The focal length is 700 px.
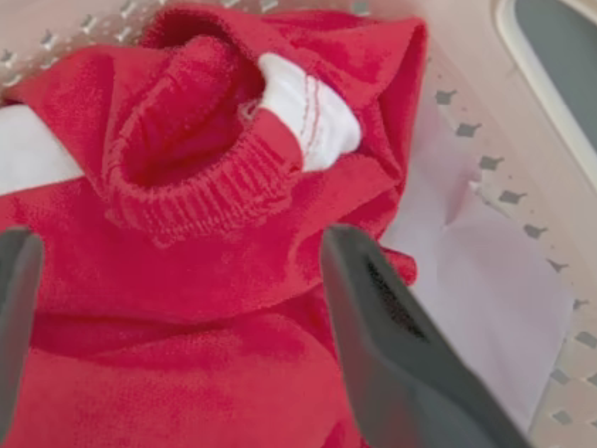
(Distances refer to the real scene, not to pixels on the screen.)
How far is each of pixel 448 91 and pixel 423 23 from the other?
0.03 meters

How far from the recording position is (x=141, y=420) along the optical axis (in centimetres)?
17.0

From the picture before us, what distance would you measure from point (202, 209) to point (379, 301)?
0.232ft

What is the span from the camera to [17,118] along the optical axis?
0.571ft

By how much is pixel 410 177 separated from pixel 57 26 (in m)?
0.13

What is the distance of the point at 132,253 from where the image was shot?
6.91 inches

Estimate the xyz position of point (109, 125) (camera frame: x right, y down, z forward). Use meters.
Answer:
(-0.046, -0.024, 0.165)

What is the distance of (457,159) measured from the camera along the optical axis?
9.27 inches

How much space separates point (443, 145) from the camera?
23.6 centimetres

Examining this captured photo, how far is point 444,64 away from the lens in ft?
0.70

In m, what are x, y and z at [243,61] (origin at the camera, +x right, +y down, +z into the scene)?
(-0.014, -0.040, 0.170)

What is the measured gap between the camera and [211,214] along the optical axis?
156 millimetres

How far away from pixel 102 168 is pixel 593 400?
0.17 meters

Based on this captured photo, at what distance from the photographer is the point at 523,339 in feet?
0.82

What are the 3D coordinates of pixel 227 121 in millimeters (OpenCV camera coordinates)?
(-18, -25, 171)

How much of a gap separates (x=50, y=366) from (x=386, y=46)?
4.85 inches

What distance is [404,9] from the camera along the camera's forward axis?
8.22 inches

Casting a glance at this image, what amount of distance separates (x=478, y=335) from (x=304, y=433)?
0.329ft
